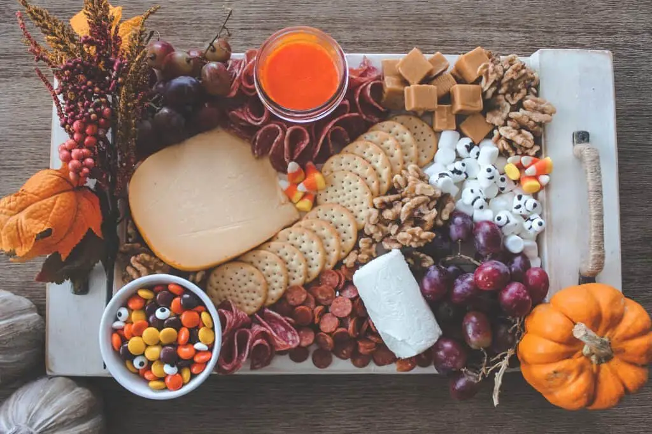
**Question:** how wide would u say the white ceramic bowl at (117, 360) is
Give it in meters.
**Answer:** 0.101 m or so.

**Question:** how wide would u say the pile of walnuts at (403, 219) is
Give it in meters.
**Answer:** 0.072 m or so.

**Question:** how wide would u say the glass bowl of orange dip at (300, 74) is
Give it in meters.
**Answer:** 0.081 m or so.

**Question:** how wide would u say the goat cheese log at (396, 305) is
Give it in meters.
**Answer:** 0.047 m or so.

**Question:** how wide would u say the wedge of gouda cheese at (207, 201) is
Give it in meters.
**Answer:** 0.116 m or so.

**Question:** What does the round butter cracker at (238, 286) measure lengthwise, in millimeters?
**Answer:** close to 53 mm

